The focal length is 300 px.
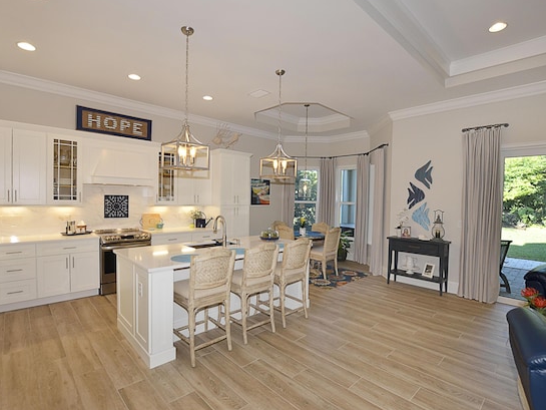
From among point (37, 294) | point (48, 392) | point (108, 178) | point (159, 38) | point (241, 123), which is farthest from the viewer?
point (241, 123)

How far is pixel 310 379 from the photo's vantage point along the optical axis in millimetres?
2562

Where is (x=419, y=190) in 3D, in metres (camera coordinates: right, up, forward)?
(2.60, 0.25, 5.39)

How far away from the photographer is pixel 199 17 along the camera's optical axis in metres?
2.77

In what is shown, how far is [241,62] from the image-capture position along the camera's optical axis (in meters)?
3.66

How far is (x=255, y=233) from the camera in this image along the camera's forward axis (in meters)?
7.12

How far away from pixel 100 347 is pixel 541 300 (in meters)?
4.22

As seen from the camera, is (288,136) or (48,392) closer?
(48,392)

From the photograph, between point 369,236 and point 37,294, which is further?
point 369,236

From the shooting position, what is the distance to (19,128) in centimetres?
395

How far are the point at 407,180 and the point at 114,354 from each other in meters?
5.18

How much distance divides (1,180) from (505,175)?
7.15 m

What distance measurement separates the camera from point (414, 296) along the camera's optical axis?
482cm

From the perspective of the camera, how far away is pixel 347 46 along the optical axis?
3.23 m

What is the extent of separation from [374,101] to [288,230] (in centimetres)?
273

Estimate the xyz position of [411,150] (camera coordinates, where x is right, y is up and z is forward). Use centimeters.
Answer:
(250, 98, 548)

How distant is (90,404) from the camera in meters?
2.17

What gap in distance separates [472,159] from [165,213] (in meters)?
5.31

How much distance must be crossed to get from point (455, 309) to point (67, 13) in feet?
18.9

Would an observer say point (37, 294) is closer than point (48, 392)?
No

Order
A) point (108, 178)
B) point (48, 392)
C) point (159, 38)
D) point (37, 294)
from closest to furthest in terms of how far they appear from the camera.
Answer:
point (48, 392), point (159, 38), point (37, 294), point (108, 178)

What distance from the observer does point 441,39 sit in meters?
3.63

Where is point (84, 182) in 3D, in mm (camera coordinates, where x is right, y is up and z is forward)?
(-2889, 338, 4529)
